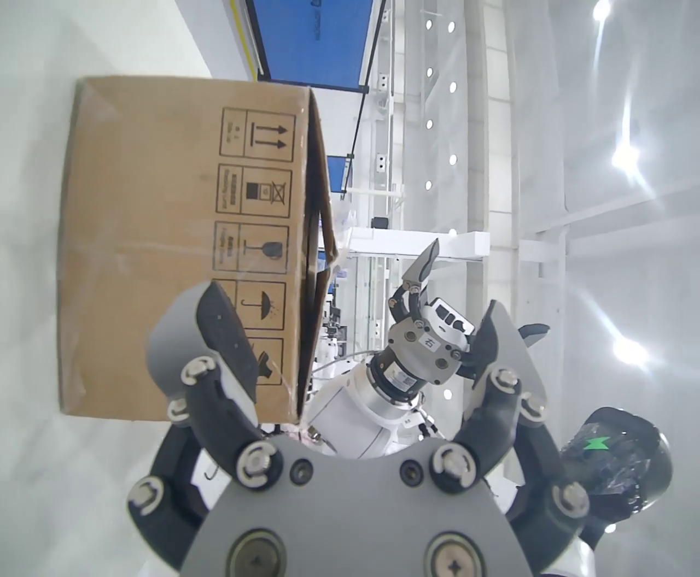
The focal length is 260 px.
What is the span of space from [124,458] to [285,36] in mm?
3061

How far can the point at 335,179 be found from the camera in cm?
486.4

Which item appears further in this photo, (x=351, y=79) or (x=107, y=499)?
(x=351, y=79)

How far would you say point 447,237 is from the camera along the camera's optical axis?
8191mm

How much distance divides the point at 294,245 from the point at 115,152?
0.132 m

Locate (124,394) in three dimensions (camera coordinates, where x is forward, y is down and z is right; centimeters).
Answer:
(15.8, 6.8, -14.9)

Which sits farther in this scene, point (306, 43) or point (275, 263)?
point (306, 43)

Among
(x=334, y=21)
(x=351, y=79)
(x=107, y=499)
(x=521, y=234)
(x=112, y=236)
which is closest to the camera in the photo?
(x=112, y=236)

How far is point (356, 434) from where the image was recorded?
29.1cm

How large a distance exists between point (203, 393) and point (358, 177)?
8.567 meters

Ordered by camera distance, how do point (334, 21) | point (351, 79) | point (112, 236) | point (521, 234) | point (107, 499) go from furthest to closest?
1. point (521, 234)
2. point (351, 79)
3. point (334, 21)
4. point (107, 499)
5. point (112, 236)

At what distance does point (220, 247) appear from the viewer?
168 millimetres

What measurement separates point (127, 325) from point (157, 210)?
0.076 metres

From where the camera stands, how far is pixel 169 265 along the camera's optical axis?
164 mm

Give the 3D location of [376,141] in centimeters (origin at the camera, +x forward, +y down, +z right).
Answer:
(775.5, -440.4, 57.6)

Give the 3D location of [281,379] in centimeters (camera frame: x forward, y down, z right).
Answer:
(16.4, 5.8, -4.8)

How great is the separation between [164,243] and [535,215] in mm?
8449

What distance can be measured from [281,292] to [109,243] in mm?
115

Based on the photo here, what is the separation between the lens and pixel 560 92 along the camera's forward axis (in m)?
5.653

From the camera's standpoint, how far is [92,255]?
0.158 metres

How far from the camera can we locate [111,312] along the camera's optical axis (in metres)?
0.159

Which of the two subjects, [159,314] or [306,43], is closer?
[159,314]

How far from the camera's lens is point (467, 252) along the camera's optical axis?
791.9 cm
